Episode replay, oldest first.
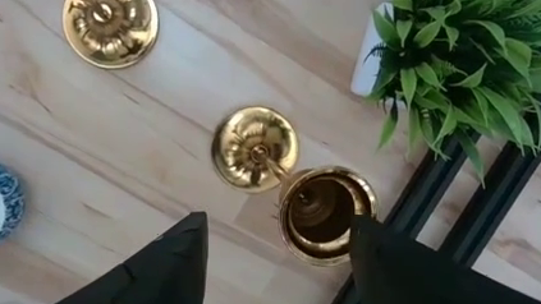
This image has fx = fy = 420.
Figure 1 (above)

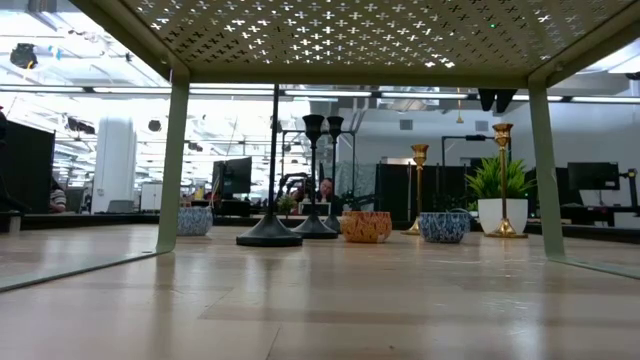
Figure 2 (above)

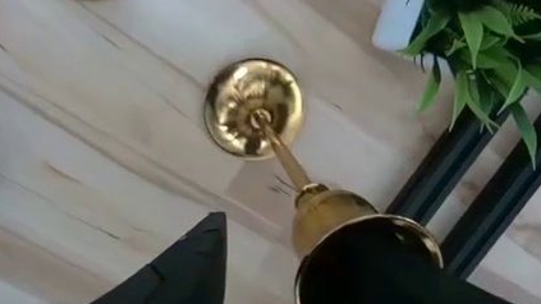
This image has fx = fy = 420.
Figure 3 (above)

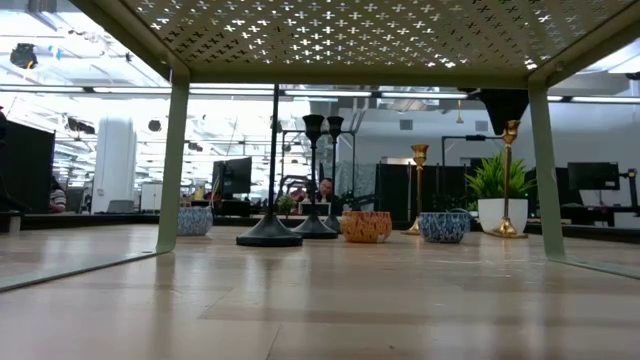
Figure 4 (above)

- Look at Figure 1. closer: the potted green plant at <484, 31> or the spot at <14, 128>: the potted green plant at <484, 31>
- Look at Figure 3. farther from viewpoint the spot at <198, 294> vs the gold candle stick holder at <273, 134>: the gold candle stick holder at <273, 134>
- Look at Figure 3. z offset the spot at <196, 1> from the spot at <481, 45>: 0.077 meters
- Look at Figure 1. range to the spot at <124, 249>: 0.304 meters
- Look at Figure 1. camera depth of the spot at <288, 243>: 0.322 meters
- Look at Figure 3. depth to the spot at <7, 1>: 0.225 meters
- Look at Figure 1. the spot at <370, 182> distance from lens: 0.327 meters
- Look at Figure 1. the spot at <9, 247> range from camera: 0.292 meters
